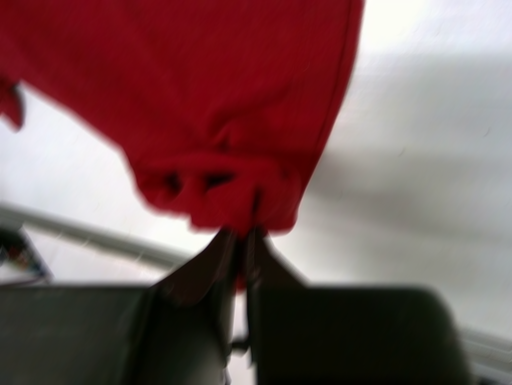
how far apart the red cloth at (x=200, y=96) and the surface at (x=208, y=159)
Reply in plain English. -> In the real scene, the red cloth at (x=200, y=96) and the surface at (x=208, y=159) are separated by 1.7 in, point to point.
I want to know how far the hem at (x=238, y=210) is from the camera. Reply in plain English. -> The hem at (x=238, y=210) has a depth from the camera of 5.5 in.
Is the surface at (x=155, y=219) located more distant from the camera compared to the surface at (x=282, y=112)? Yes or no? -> yes
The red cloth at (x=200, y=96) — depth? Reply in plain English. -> The red cloth at (x=200, y=96) lies at roughly 8.0 in from the camera.
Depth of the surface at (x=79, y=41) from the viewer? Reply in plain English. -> The surface at (x=79, y=41) is at a depth of 8.6 in.
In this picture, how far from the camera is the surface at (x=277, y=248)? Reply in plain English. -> The picture puts the surface at (x=277, y=248) at a depth of 10.5 in.
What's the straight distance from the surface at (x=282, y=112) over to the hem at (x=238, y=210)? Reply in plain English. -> The Euclidean distance from the surface at (x=282, y=112) to the hem at (x=238, y=210) measures 3.1 in.
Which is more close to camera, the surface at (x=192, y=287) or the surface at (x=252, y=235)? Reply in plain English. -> In the comparison between the surface at (x=192, y=287) and the surface at (x=252, y=235), the closer to the camera is the surface at (x=192, y=287).
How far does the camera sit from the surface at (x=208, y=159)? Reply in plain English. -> From the lens, the surface at (x=208, y=159) is about 7.8 in away.
